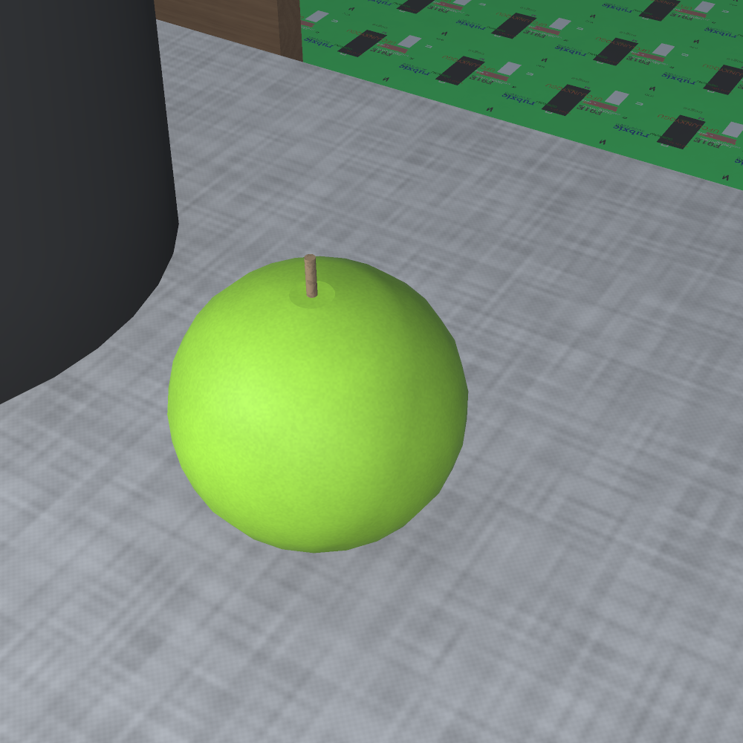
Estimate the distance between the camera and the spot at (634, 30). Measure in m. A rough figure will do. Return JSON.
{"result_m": 2.42}

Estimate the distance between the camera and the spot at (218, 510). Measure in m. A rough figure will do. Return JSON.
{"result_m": 0.28}

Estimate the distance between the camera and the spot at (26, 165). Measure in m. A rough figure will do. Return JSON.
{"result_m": 0.31}

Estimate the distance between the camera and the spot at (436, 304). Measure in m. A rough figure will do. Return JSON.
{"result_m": 0.37}

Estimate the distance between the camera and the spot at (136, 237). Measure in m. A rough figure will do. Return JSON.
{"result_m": 0.36}

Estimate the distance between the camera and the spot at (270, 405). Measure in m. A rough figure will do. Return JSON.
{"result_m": 0.26}

